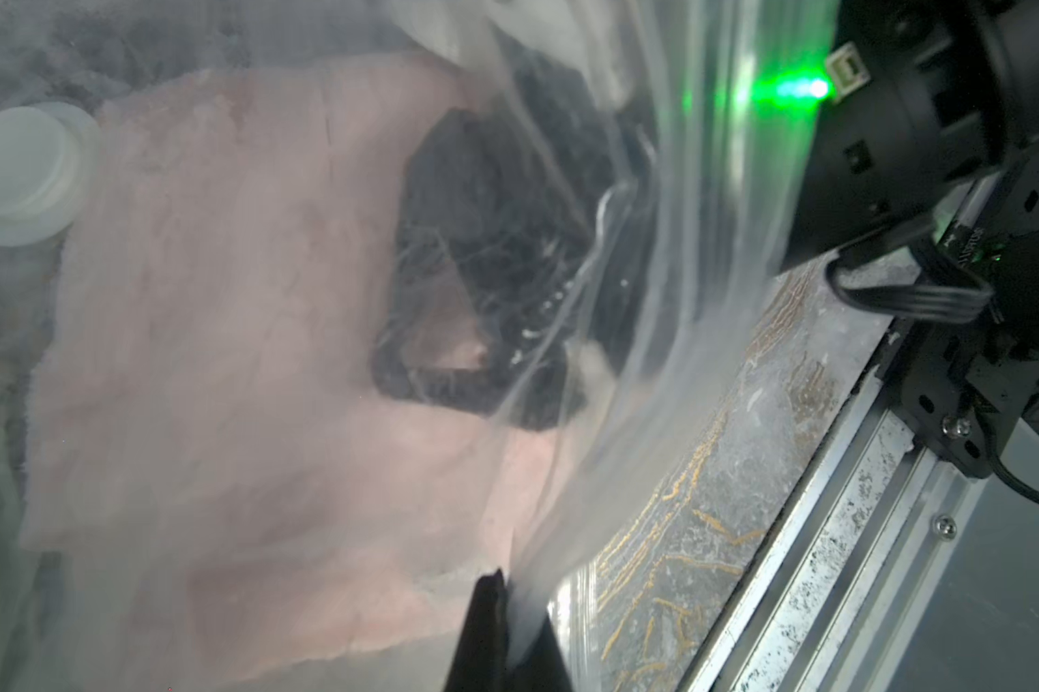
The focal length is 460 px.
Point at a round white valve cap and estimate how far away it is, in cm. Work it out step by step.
Pixel: (23, 164)
Edge pixels: (18, 107), (37, 241)
Size in pixels = sqrt((37 - 18)^2 + (241 - 107)^2) = 135 px
True size: about 5.4 cm
Distance = focal length * true size / size in pixels = 460 * 5.4 / 135 = 18.4 cm
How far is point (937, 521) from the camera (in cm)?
24.3
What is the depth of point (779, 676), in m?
0.221
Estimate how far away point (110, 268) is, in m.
0.176
